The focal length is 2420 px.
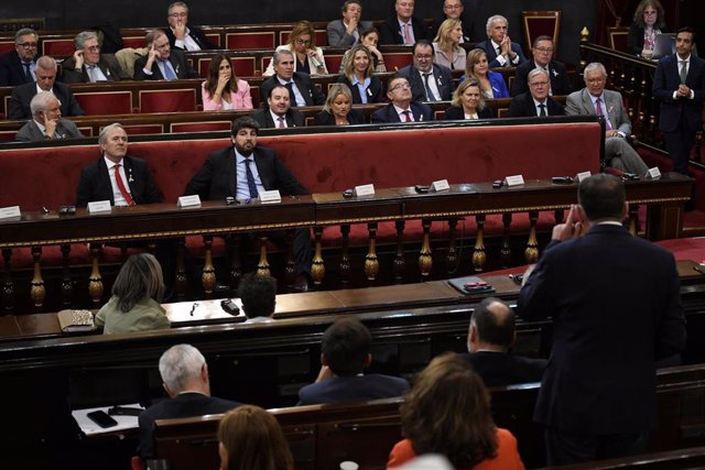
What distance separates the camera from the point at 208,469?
22.1 feet

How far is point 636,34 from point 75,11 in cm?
500

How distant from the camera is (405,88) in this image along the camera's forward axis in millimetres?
14891

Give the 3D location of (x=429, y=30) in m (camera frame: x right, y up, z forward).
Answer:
(0.67, 1.80, 21.25)

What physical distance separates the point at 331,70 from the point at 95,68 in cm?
223

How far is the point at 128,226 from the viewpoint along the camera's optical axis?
36.7 feet

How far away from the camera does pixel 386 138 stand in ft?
43.6

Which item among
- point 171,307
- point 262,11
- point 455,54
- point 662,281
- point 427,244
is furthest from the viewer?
point 262,11

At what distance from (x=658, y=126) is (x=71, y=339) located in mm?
9566

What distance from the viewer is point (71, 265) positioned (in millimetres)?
11750

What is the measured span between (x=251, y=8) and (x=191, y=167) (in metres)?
9.84

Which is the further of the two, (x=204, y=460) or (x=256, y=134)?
(x=256, y=134)

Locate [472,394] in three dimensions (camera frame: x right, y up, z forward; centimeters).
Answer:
(27, -36, 550)

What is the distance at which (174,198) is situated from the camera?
42.0 ft

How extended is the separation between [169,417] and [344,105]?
7445mm

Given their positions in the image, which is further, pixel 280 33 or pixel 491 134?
pixel 280 33

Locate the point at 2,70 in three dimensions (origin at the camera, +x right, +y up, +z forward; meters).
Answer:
(-2.51, 1.18, 17.39)

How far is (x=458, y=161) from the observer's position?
13508mm

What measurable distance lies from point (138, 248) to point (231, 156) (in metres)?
0.85

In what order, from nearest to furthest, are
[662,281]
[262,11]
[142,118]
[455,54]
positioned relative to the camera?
1. [662,281]
2. [142,118]
3. [455,54]
4. [262,11]

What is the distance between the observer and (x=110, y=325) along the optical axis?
28.5 feet

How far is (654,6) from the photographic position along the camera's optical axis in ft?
67.7

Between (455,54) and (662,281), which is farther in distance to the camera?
(455,54)
